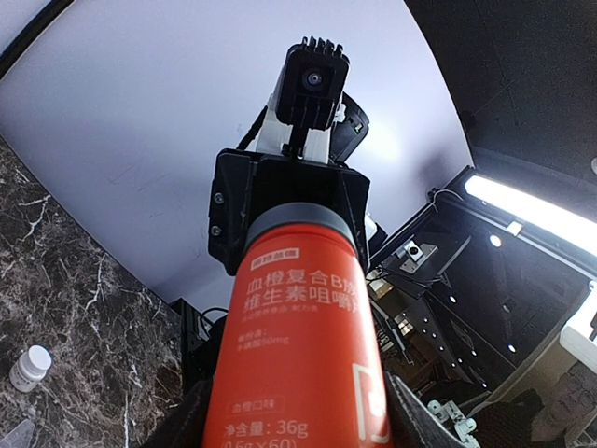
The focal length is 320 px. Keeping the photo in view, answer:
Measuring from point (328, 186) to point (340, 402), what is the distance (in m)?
0.152

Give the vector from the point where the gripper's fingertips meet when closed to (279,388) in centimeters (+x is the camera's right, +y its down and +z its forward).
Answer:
(-0.5, -1.6, -2.5)

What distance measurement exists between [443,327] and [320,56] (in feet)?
20.238

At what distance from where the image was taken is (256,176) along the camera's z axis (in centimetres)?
19.7

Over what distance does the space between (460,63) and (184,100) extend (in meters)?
3.075

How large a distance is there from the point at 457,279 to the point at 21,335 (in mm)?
5376

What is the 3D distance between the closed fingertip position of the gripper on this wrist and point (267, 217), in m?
0.069

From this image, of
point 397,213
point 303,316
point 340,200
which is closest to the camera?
point 303,316

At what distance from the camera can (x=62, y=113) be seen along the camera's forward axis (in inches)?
21.37

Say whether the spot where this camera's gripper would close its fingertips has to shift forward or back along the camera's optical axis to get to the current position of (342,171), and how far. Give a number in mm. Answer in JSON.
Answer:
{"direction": "forward", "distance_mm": 104}

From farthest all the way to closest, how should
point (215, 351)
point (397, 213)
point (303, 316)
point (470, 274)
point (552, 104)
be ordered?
1. point (470, 274)
2. point (552, 104)
3. point (397, 213)
4. point (215, 351)
5. point (303, 316)

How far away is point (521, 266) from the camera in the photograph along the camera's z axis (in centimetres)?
314.4

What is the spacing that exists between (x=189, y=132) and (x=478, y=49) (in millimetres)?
2942

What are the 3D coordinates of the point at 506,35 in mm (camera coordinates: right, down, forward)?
(1814, -1595, 1941)

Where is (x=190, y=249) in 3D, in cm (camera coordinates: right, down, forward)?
(-24.3, 5.9, 75.2)

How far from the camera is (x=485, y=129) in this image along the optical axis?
109.71 inches

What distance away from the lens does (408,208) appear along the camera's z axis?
89.6 cm

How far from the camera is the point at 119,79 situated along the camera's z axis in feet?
1.850

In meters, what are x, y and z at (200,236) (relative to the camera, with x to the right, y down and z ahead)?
(-0.218, 0.027, 0.748)

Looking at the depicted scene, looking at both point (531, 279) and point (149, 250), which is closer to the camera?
point (149, 250)

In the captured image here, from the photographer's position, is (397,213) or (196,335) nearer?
(196,335)

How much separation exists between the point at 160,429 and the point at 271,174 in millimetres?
159

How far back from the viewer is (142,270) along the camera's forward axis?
730 millimetres

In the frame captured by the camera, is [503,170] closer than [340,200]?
No

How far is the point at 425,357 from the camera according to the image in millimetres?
4992

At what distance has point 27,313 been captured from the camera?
314mm

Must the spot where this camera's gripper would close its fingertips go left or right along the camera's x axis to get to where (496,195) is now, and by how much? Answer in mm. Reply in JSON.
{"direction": "right", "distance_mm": 496}
